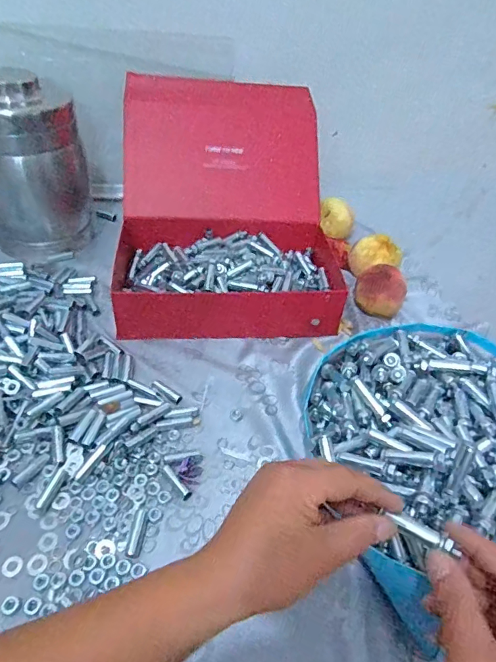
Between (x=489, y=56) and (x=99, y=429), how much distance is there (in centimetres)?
101.4

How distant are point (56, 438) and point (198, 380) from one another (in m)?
0.17

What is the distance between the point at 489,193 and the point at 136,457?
114.2cm

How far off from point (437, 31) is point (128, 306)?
796mm

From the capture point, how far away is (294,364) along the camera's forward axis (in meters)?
0.58

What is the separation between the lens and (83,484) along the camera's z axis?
44.1 centimetres

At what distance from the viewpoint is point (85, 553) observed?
398 mm

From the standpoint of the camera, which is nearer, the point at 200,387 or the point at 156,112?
the point at 200,387

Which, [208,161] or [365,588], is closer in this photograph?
[365,588]

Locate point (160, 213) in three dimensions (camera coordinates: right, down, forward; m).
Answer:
(-0.133, -0.178, 0.694)

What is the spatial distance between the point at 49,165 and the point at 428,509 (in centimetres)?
63.7

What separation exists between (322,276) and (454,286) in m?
0.85

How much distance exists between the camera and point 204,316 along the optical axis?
59.7cm

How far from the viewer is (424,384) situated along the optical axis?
1.502 ft

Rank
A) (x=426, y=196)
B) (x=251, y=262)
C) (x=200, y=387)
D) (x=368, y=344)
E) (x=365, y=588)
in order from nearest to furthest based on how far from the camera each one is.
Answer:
(x=365, y=588) → (x=368, y=344) → (x=200, y=387) → (x=251, y=262) → (x=426, y=196)

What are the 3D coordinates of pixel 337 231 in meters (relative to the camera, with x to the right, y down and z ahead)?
(0.157, -0.173, 0.802)

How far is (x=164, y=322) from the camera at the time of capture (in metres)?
0.59

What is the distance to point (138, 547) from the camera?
40.4cm

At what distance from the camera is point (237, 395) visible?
21.37 inches

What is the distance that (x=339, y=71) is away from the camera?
0.86 metres

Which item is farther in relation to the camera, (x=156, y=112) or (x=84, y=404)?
(x=156, y=112)

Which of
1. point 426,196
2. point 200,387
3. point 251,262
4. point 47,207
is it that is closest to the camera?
point 200,387

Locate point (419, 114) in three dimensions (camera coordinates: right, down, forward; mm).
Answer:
(360, -454, 964)
